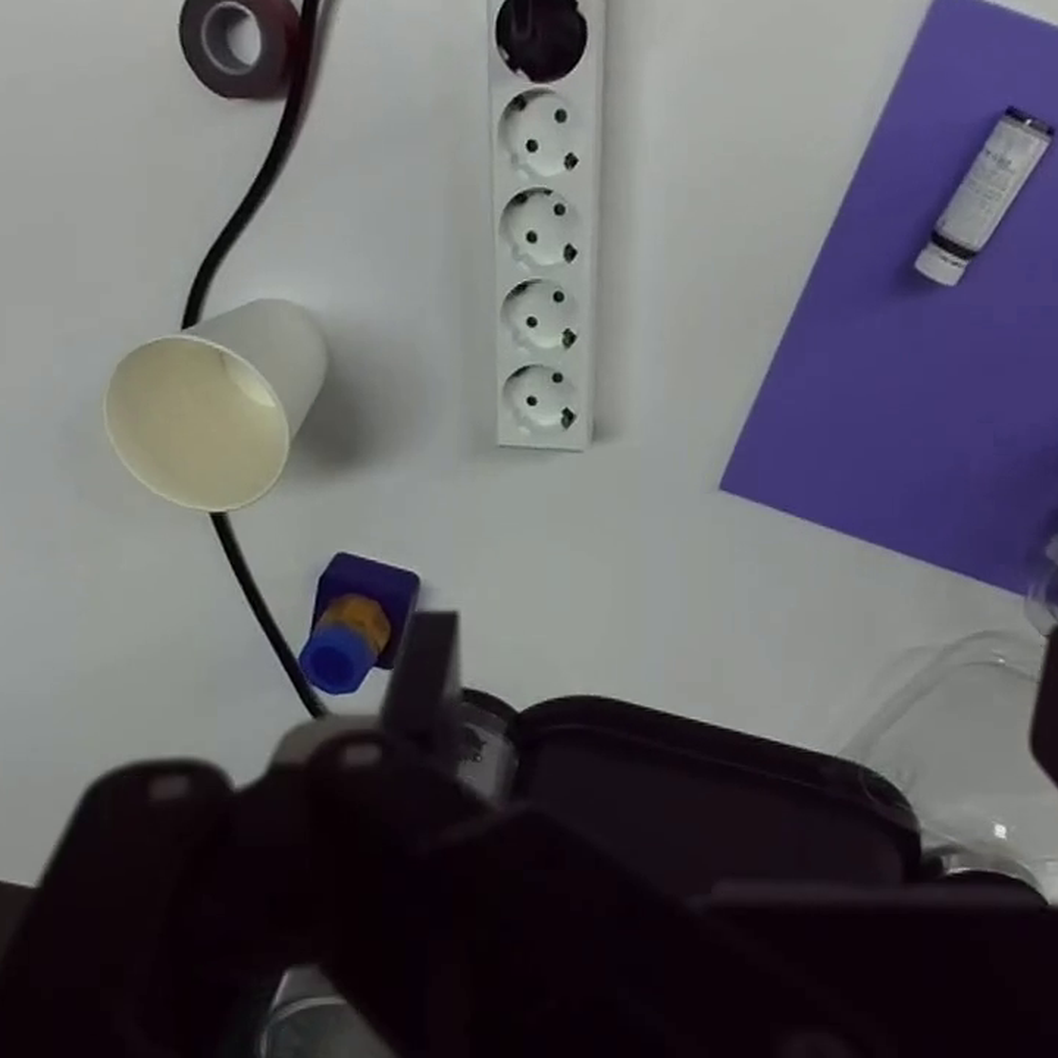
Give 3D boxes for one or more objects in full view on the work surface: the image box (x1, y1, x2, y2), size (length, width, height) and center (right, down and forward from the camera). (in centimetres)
- white paper cup: [106, 300, 328, 511]; [8.8, 8.4, 11.3]; [-14.4, -7.2, 54.6] cm

